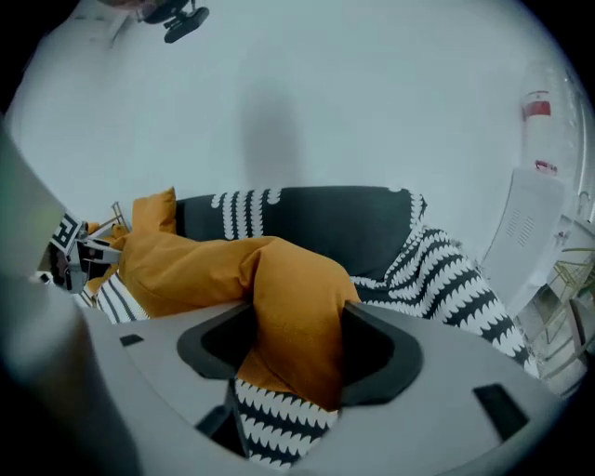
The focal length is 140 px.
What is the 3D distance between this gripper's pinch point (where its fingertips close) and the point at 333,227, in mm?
346

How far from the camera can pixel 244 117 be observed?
1.302ft

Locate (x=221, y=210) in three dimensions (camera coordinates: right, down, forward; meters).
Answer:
(-0.308, -0.098, 0.510)

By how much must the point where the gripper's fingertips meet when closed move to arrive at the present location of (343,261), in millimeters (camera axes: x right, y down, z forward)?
(145, 30, 331)

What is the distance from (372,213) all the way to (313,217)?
177mm

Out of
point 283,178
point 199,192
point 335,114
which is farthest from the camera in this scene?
point 199,192

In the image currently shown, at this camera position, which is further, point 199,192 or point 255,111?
point 199,192

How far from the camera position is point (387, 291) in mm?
380

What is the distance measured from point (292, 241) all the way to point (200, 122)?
2.070 ft

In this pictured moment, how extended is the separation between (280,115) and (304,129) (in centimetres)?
9.6

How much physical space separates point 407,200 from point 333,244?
26.9 cm

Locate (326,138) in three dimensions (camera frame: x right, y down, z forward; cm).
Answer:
(8.3, -30.5, 38.7)

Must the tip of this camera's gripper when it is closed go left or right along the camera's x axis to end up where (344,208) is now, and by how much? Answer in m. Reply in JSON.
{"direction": "right", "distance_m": 0.139}

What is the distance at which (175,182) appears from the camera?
0.587 m

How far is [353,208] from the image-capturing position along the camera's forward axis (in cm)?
40.2

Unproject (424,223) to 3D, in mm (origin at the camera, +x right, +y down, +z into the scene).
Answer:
(386, -37, 357)

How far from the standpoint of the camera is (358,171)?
0.415 meters

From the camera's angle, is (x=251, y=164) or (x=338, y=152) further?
(x=251, y=164)

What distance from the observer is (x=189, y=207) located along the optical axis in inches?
22.03

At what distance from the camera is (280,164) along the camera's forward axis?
45.6cm

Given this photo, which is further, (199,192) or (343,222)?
(199,192)

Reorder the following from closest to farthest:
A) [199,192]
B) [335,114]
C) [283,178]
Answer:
1. [335,114]
2. [283,178]
3. [199,192]

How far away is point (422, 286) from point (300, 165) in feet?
1.715

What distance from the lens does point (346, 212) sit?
408 mm

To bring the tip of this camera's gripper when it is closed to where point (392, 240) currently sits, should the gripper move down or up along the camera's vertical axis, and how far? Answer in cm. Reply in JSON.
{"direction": "up", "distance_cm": 3.9}

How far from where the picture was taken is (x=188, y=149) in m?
0.489

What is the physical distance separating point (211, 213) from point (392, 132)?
714 millimetres
